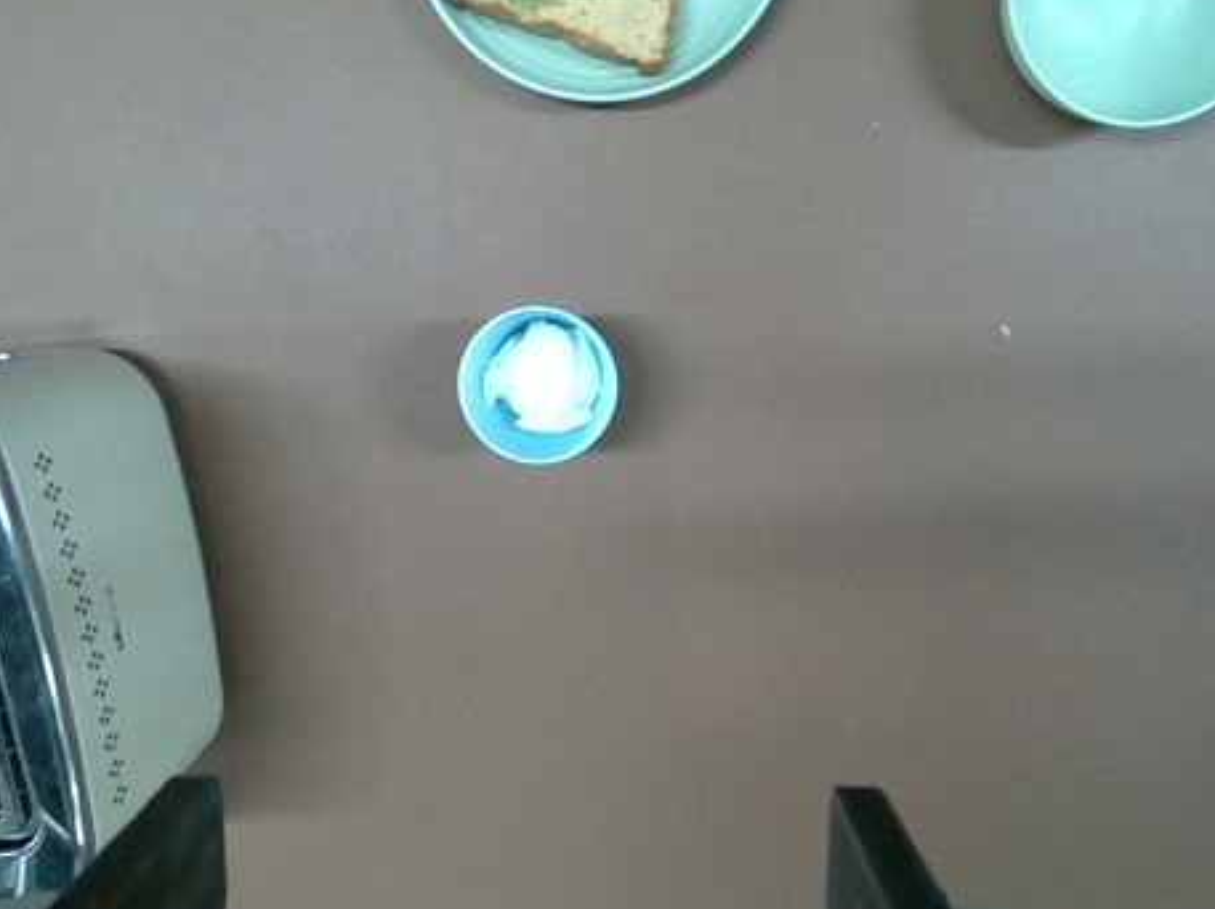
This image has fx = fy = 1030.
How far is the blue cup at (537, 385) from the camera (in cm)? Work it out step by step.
Actual size ≈ 8.1 cm
Edge pixels: (458, 385), (618, 385)
Apparent size = 618 - 458 = 160 px
Depth = focal length × actual size / apparent size = 1030 × 8.1 / 160 = 52.1 cm
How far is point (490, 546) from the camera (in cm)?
60.0
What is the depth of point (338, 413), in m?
0.589
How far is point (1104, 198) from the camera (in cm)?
55.6
